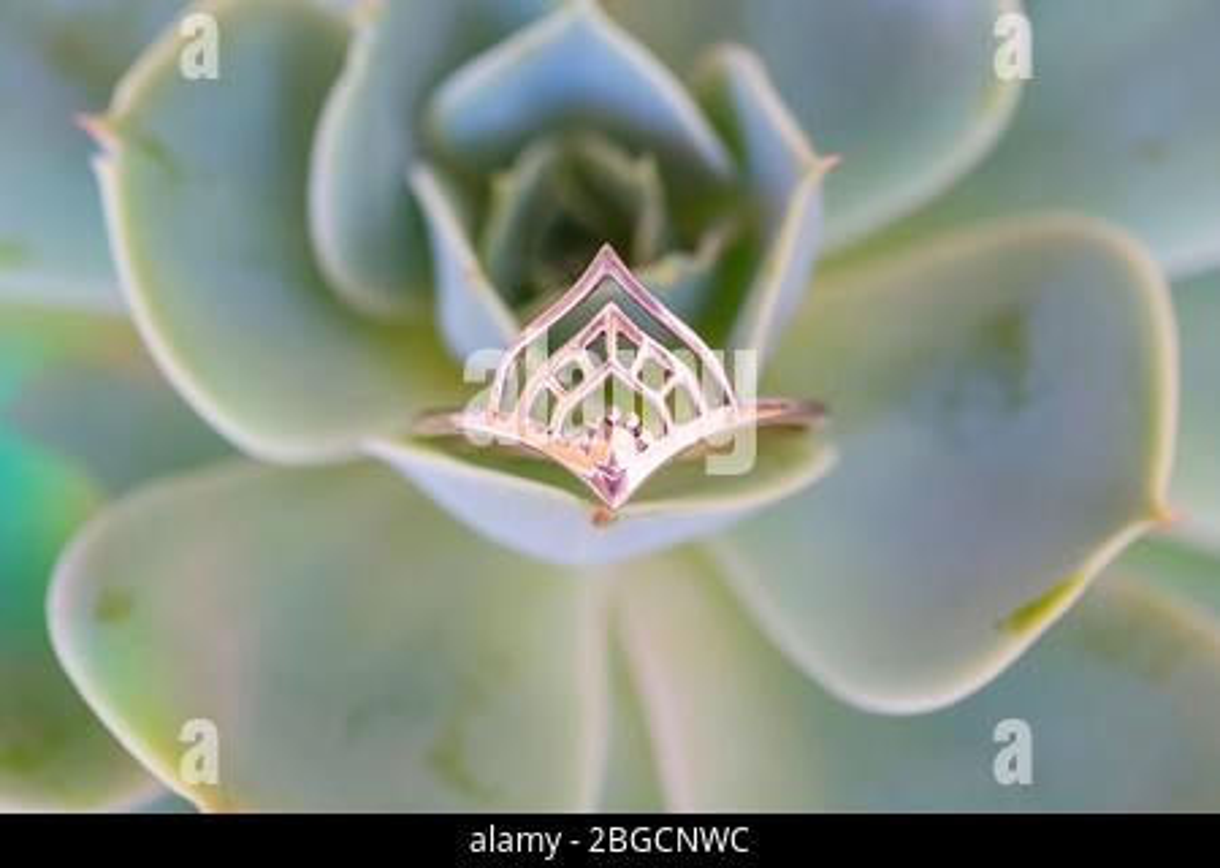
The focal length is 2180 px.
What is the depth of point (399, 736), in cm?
10.6
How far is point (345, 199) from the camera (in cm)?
10.6
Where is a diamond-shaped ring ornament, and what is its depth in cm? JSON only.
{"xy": [633, 378], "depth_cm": 10.6}
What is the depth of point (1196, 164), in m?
0.111
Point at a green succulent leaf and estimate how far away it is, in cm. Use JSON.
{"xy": [334, 649], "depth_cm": 10.8}
